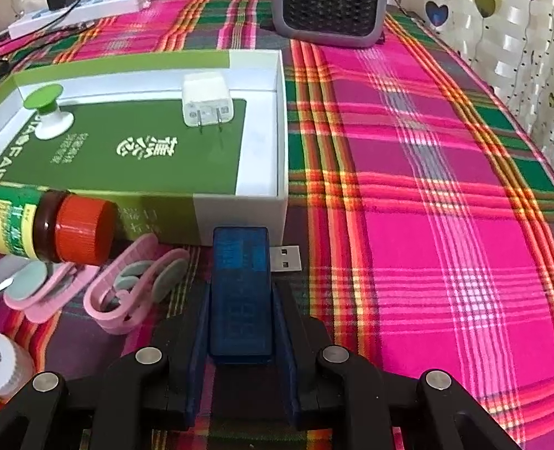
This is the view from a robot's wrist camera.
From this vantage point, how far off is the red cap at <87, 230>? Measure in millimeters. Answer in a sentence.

From the viewpoint of this photo, the red cap at <87, 230> is 109 mm away.

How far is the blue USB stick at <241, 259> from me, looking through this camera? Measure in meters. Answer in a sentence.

The estimated depth of the blue USB stick at <241, 259> from the camera is 0.124 m.

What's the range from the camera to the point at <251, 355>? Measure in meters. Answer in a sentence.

The depth of the point at <251, 355> is 0.104 m.

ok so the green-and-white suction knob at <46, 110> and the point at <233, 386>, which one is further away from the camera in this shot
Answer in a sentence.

Given the green-and-white suction knob at <46, 110> and the point at <233, 386>, the farther one from the lens is the green-and-white suction knob at <46, 110>.

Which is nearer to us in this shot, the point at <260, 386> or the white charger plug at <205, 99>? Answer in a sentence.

Of the point at <260, 386> and the white charger plug at <205, 99>, the one in front from the camera's view is the point at <260, 386>.

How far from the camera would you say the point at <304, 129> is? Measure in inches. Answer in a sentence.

In this image, the depth of the point at <304, 129> is roughly 8.6 in.

